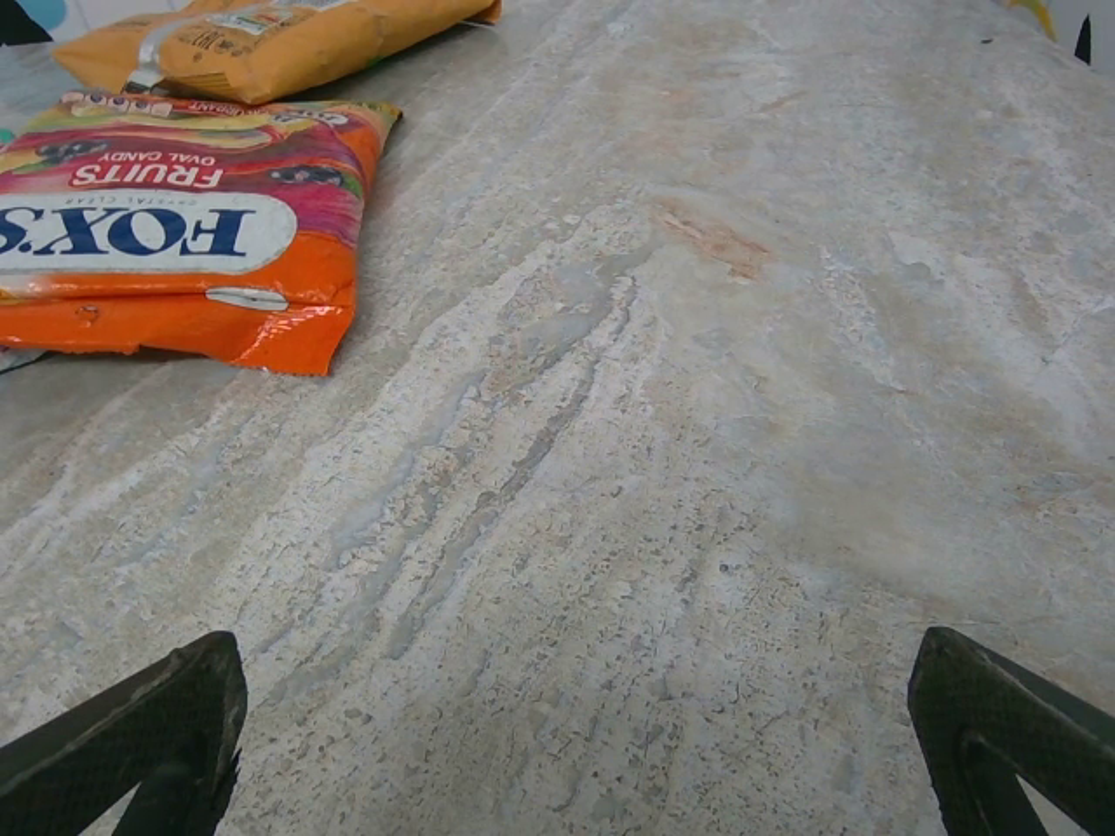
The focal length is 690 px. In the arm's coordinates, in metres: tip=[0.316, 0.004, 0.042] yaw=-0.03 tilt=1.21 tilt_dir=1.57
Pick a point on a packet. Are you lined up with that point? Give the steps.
Packet: pixel (180, 225)
Going straight down, the gripper lands at: (594, 752)
Offset right in the image ≈ -0.118 m
Offset up in the image ≈ 0.138 m
Image right, in the arm's axes = (cos(yaw), sin(yaw)) = (cos(-0.03), sin(-0.03)) = (1.000, -0.030)
Image up, in the arm's axes = (-sin(yaw), cos(yaw)) = (0.030, 1.000)
Move = offset right · image right + offset up · image up = -0.118 · (1.000, -0.030) + 0.138 · (0.030, 1.000) = (-0.114, 0.142) m
New position = tip + move = (0.316, 0.004) + (-0.114, 0.142) = (0.202, 0.146) m
Length of the move = √((-0.114)² + 0.142²) = 0.182 m
Lined up (within 0.02 m)? 0.182 ≥ 0.02, so no
